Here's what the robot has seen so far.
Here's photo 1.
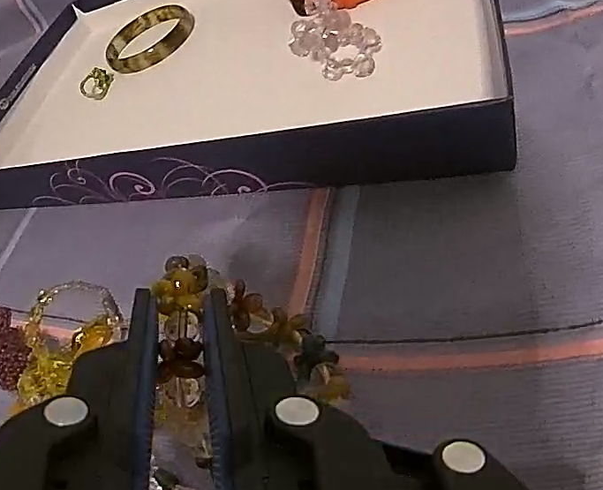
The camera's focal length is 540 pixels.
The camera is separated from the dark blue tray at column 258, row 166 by 19.9 centimeters.
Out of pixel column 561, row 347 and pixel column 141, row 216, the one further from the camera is pixel column 141, row 216.
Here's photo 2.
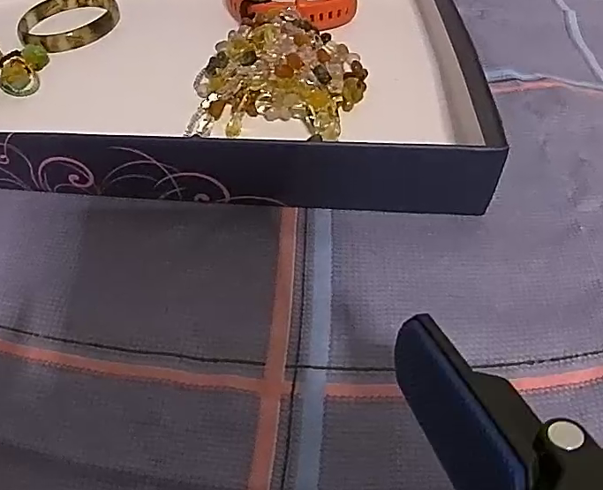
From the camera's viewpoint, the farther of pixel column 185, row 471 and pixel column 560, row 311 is pixel column 560, row 311.
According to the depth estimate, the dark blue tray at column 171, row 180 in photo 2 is 18.6 centimeters from the camera.
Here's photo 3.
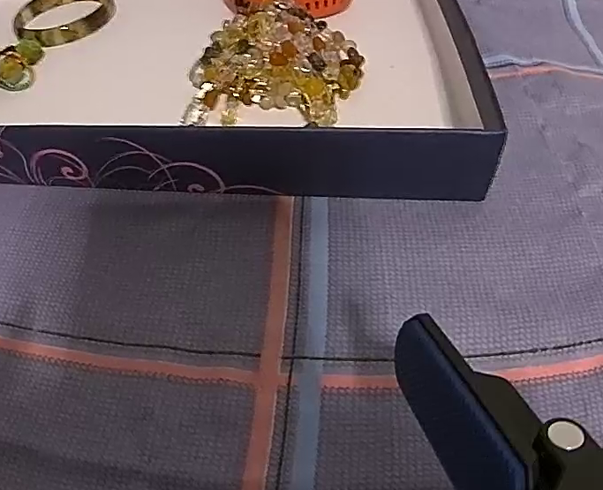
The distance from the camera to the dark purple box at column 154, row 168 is 18.2 centimeters.
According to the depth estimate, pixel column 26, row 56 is 24.2 centimeters from the camera.
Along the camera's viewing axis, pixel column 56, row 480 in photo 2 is 12.7 centimeters out.
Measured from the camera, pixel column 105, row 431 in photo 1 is 7.9 centimeters away.
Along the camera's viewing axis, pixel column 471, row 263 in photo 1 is 16.3 centimeters out.
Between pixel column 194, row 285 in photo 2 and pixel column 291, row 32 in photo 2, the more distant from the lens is pixel column 291, row 32 in photo 2.
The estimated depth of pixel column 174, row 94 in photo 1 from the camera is 27.7 centimeters.
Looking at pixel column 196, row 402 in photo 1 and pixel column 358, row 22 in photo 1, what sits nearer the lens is pixel column 196, row 402 in photo 1.
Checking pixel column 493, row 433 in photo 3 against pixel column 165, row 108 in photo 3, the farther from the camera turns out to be pixel column 165, row 108 in photo 3.
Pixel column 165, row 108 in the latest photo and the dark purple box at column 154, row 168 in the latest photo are 5.1 centimeters apart.
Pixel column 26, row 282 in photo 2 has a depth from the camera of 16.8 centimeters.
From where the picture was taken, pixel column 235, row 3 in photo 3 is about 26.1 centimeters away.
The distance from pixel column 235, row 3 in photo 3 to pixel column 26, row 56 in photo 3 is 11.5 centimeters.
